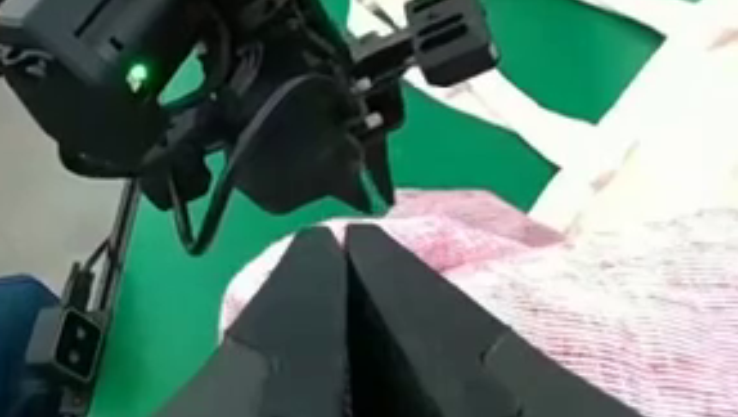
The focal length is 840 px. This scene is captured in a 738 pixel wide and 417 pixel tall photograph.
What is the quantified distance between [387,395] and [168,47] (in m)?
0.241

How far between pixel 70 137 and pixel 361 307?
25.2 cm

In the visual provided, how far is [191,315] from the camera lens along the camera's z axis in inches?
24.14

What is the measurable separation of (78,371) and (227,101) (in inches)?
12.40

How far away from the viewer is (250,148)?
342 millimetres

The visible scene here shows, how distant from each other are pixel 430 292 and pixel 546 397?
0.021 m

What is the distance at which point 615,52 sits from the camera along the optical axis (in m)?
0.609

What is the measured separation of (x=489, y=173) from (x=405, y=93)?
10.1 cm

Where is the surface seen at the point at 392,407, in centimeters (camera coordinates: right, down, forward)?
(0.2, 1.8, 8.0)

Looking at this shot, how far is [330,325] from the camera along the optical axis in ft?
0.256

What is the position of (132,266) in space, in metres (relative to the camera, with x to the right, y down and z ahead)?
(-0.190, 0.046, 0.656)

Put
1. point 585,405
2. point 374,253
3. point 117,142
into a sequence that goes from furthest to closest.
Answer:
1. point 117,142
2. point 374,253
3. point 585,405

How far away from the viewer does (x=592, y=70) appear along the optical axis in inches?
23.92

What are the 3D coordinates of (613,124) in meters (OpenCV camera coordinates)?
(0.157, -0.056, 0.573)

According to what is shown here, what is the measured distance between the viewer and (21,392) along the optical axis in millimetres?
828

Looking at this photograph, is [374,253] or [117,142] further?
[117,142]

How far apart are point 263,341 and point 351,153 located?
0.904 feet

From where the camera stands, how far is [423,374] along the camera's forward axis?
0.231 feet

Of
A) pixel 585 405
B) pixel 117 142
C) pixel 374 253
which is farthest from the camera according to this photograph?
pixel 117 142

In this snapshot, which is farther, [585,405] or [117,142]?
[117,142]

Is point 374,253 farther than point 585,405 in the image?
Yes

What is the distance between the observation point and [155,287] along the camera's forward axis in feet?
2.092

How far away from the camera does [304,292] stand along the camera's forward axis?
8.5 cm
